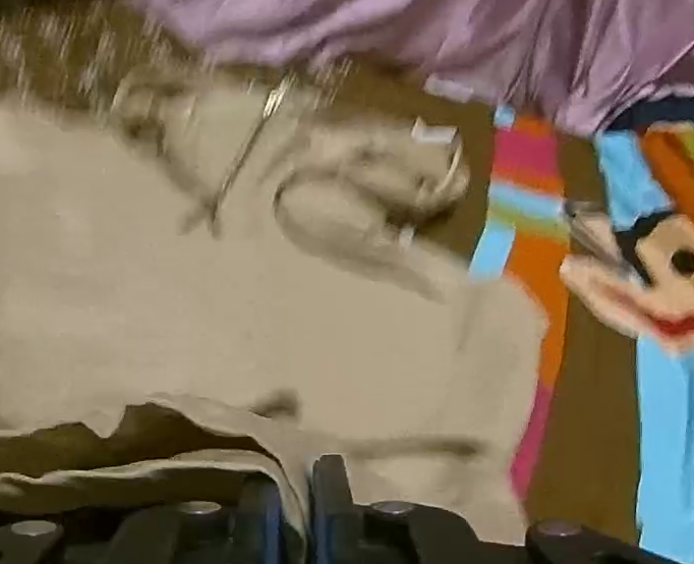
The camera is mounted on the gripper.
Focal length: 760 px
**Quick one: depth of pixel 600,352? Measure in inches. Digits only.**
22.3

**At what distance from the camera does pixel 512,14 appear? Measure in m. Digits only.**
1.246

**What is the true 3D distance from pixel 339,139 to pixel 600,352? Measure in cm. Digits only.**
30.4

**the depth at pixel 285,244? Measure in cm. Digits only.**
56.8

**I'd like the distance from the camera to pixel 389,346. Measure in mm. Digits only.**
486

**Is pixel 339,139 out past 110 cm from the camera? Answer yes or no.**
no

